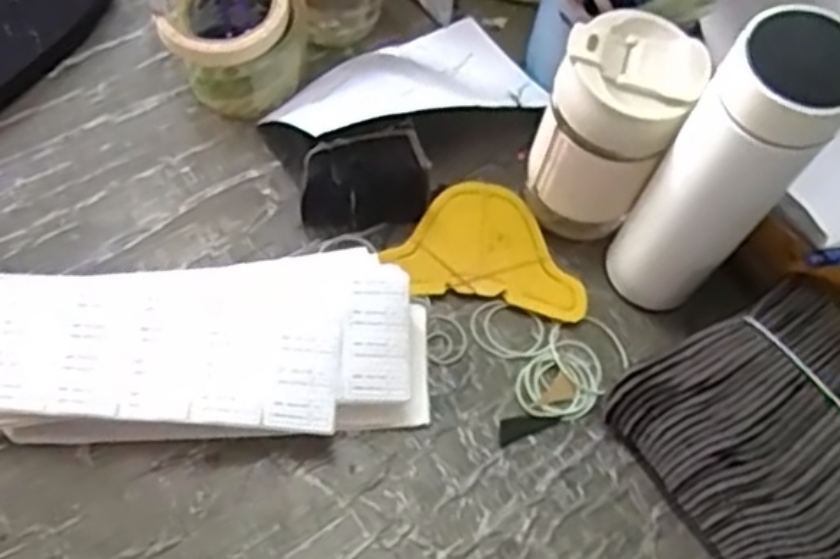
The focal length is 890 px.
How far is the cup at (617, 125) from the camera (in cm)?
57.3
